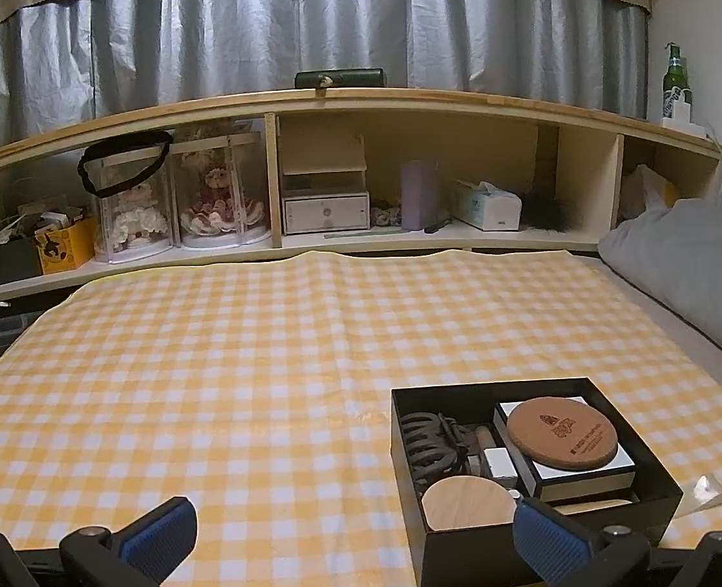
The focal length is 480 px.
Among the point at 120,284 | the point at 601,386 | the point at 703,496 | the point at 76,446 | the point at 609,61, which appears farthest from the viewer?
the point at 609,61

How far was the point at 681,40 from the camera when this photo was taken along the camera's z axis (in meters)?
0.950

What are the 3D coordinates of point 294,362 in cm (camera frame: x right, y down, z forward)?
(-7.8, 8.0, 55.6)

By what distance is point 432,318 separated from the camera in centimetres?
65.7

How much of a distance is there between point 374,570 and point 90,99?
118.2cm

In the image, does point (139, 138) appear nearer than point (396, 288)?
No

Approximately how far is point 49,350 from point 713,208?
1.240m

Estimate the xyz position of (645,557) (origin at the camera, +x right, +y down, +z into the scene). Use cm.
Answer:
(5.8, 4.9, 7.3)

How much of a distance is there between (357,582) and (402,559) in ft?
0.125

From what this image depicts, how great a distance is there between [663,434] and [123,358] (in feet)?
2.096

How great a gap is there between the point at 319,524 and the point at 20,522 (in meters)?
0.265

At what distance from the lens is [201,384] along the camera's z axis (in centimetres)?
50.8

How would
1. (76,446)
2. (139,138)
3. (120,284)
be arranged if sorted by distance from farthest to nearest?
1. (139,138)
2. (120,284)
3. (76,446)

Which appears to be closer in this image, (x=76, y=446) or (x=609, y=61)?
(x=76, y=446)

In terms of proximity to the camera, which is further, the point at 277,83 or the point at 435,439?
the point at 277,83

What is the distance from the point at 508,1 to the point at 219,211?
88.0 centimetres

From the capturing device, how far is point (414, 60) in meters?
1.050

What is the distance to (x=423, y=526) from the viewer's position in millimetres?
257

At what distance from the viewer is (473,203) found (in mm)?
983

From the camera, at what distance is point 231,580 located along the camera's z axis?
27.7 cm

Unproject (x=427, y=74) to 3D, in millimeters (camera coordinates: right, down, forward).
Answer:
(157, -534, 1064)

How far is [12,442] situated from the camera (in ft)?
1.268

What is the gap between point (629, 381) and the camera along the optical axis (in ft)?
1.698
